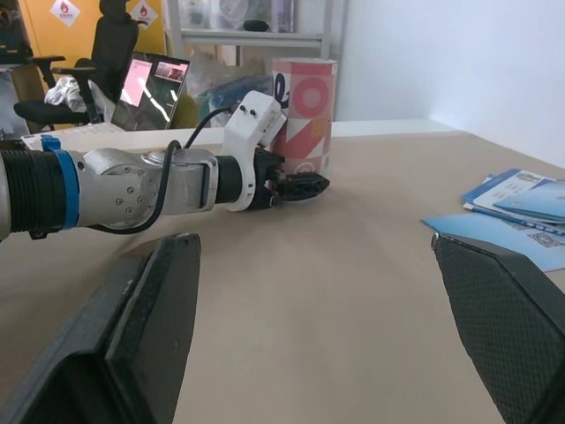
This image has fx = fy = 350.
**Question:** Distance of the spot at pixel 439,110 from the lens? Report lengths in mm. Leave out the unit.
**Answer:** 778

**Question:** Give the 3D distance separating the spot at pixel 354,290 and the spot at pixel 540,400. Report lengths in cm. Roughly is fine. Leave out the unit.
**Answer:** 21

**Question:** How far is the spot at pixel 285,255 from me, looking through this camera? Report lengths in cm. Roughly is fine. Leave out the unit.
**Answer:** 31

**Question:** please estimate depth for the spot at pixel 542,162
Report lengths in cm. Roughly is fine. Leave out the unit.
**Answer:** 56

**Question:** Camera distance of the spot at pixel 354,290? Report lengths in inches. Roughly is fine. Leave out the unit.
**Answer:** 11

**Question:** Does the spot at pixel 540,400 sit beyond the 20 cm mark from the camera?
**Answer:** No

